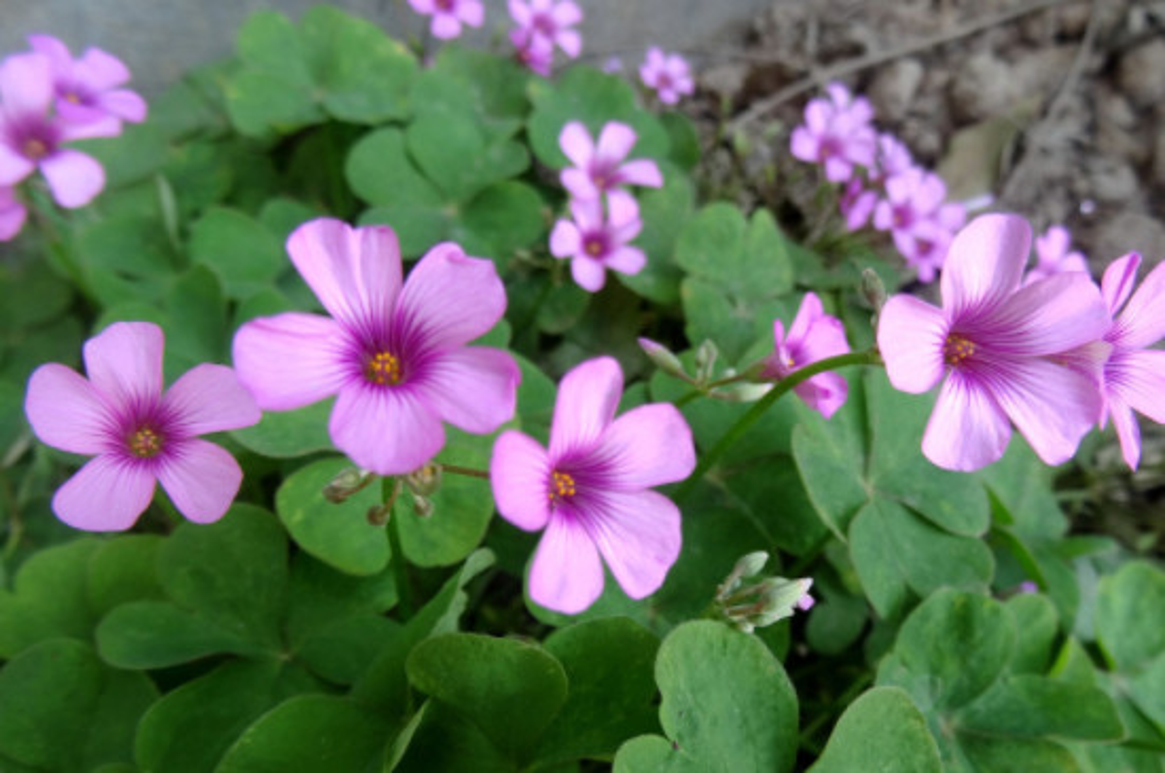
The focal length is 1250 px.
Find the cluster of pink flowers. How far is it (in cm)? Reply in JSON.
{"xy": [877, 178], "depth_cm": 15.7}
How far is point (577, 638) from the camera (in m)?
0.099
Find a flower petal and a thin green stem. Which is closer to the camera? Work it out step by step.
Flower petal: pixel (386, 428), depth ≈ 8.1 cm
Thin green stem: pixel (765, 407), depth ≈ 10.2 cm
Comparison: 8.1 < 10.2
Closer: flower petal
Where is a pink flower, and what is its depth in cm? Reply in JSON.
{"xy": [384, 346], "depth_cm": 8.8}
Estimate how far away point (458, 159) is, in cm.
15.0
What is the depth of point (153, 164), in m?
0.154
